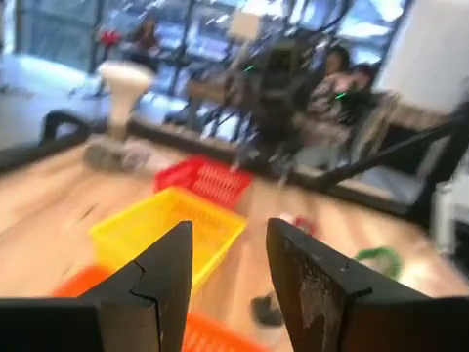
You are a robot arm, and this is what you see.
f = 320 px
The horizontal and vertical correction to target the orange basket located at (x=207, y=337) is 0.8 cm left and 13.1 cm down.
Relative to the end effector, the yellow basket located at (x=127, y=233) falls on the left.
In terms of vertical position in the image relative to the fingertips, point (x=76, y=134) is further up.
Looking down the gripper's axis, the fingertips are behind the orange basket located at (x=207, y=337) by 7.9 cm.
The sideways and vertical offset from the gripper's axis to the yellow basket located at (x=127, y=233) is 9.6 cm left and 12.1 cm down.
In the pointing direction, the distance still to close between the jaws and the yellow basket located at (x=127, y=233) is 21.3 cm.
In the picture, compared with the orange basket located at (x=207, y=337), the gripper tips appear higher.
